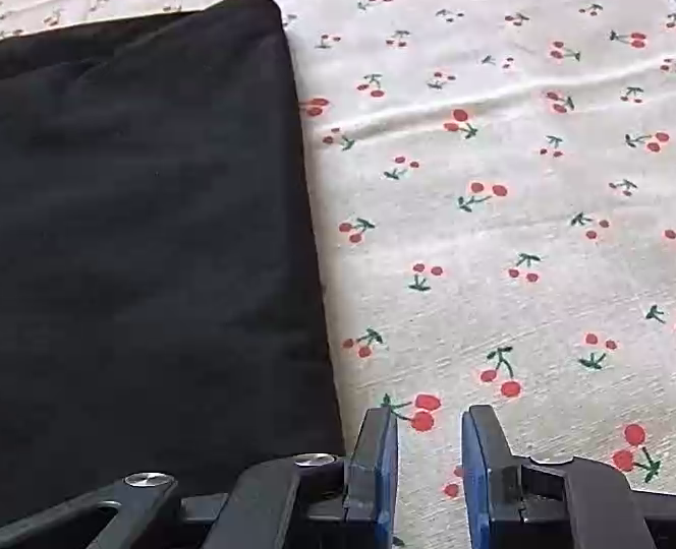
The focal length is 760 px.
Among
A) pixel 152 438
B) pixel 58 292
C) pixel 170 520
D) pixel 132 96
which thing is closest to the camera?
pixel 170 520

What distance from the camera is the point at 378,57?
0.332 m

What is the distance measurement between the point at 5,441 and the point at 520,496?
0.621ft

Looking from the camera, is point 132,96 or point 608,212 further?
point 132,96

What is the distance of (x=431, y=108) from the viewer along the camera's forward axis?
30.3 centimetres

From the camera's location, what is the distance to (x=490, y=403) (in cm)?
21.5

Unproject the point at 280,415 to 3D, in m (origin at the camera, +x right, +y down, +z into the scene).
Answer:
(-0.017, 0.040, 0.214)

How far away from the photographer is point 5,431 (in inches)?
9.08

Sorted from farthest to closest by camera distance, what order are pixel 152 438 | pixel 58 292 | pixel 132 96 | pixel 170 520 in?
pixel 132 96 → pixel 58 292 → pixel 152 438 → pixel 170 520

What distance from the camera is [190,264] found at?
259 millimetres

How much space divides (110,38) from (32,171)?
3.65 inches

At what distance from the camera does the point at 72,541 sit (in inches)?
3.20

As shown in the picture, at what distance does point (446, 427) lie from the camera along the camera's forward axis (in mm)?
213

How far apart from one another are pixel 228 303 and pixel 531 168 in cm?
12.0

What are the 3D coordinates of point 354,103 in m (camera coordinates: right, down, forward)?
(0.006, -0.071, 0.310)

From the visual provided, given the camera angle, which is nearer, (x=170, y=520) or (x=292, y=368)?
(x=170, y=520)

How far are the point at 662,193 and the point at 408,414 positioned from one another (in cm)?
12.6

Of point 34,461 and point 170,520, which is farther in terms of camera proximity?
point 34,461

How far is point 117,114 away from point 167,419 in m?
0.151

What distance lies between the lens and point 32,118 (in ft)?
1.071

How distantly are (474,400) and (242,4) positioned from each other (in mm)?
227

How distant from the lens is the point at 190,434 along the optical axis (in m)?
0.216

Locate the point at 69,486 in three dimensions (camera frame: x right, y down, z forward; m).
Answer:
(-0.082, 0.064, 0.214)
